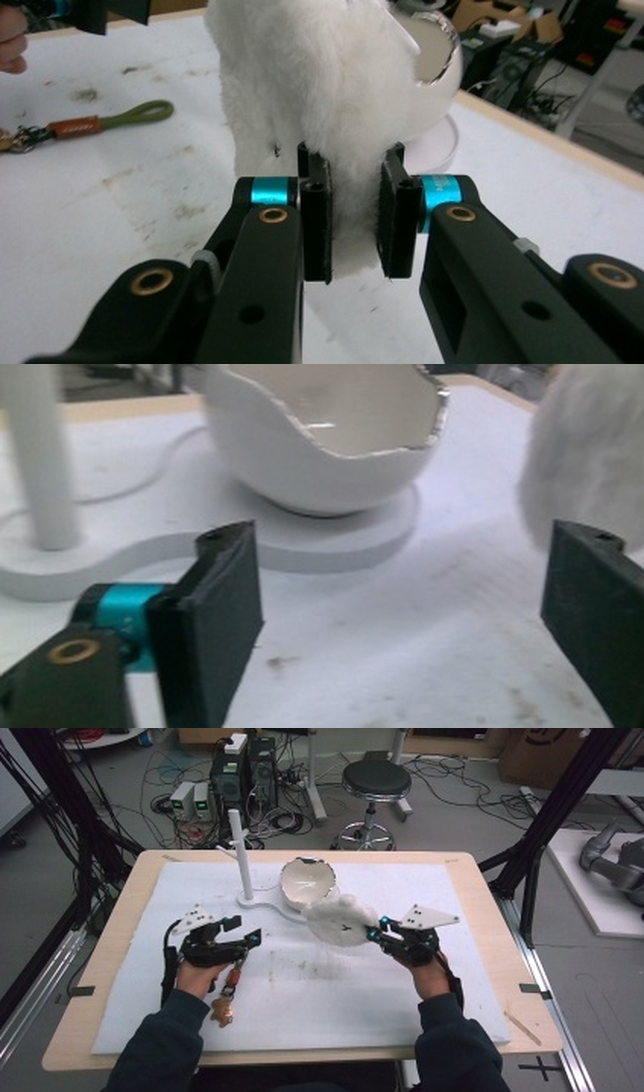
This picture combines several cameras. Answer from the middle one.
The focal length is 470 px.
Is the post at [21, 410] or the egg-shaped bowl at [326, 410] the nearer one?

post

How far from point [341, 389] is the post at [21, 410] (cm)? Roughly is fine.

19

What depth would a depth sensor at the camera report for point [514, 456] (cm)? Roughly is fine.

45

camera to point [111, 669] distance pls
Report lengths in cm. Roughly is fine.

7

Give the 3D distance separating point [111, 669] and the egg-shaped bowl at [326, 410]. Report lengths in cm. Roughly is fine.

27

